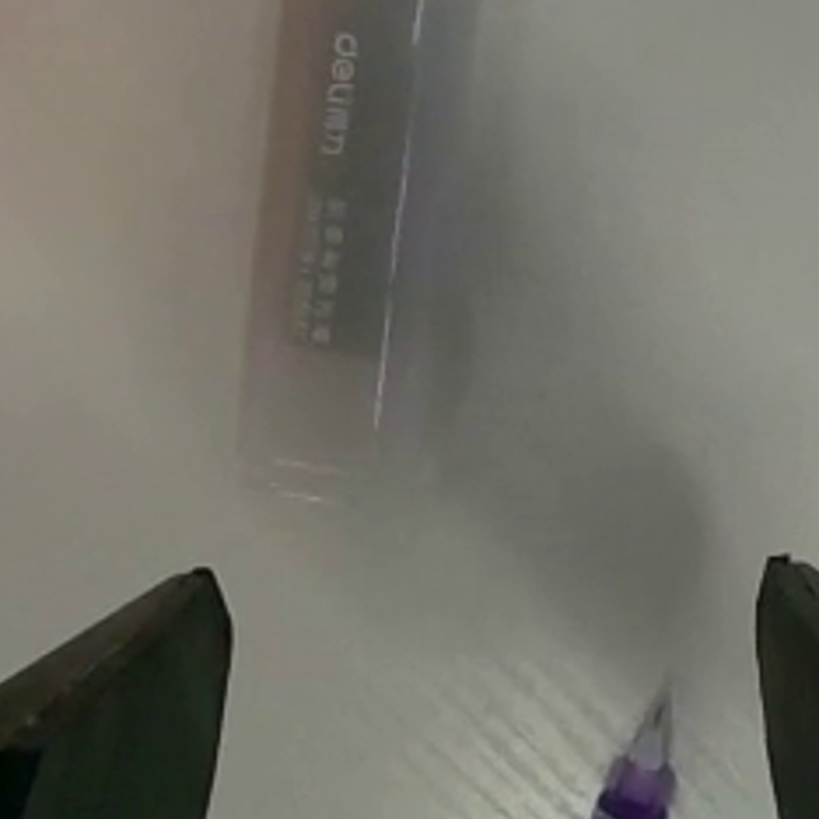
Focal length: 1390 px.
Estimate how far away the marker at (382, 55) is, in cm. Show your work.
True size ≈ 2.3 cm
Edge pixels: (281, 45), (466, 65)
Apparent size = sqrt((466 - 281)^2 + (65 - 45)^2) = 186 px
Depth = focal length * true size / apparent size = 1390 * 2.3 / 186 = 17.2 cm
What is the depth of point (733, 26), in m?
0.160
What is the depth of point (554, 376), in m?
0.171
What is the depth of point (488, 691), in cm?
17.9
